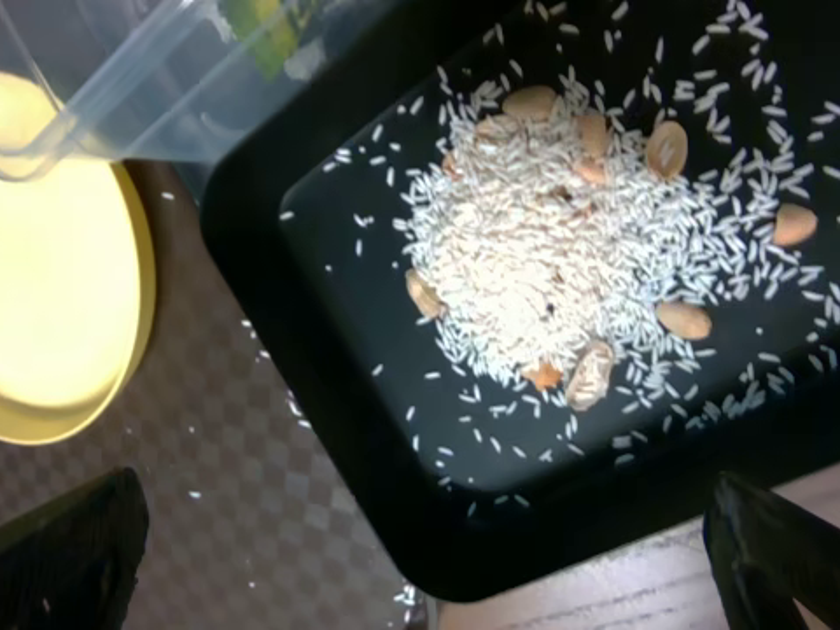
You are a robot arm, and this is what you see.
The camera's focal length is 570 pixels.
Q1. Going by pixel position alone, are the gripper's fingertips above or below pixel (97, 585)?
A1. above

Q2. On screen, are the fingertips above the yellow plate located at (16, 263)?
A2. no

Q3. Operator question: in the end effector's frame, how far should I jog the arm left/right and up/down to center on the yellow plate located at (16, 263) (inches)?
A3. left by 8.6 inches and down by 1.2 inches

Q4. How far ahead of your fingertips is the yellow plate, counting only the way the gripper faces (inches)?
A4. 8.4 inches

